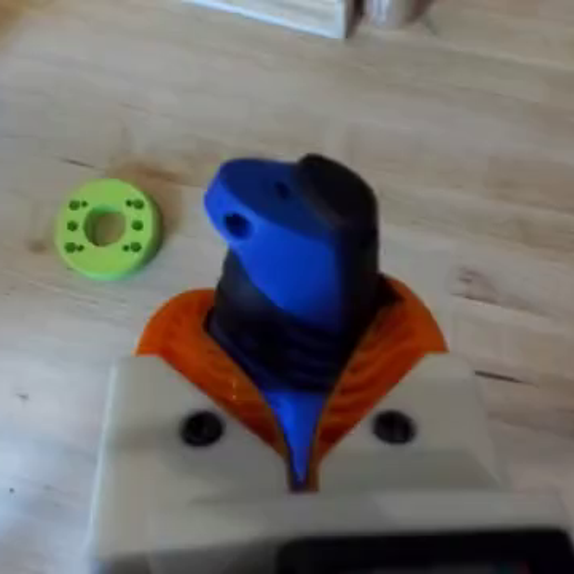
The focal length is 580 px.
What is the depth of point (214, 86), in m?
0.588
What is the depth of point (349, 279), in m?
0.164
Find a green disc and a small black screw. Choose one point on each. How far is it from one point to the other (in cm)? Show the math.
Green disc: at (109, 198), depth ~ 52.8 cm
Small black screw: at (204, 424), depth ~ 13.9 cm
Difference across the image ~ 18.0 cm
Depth difference = 52.8 - 13.9 = 38.9 cm
Distance = sqrt(difference across the image**2 + depth difference**2) = sqrt(18.0**2 + 38.9**2) = 42.9 cm
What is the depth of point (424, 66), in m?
0.587
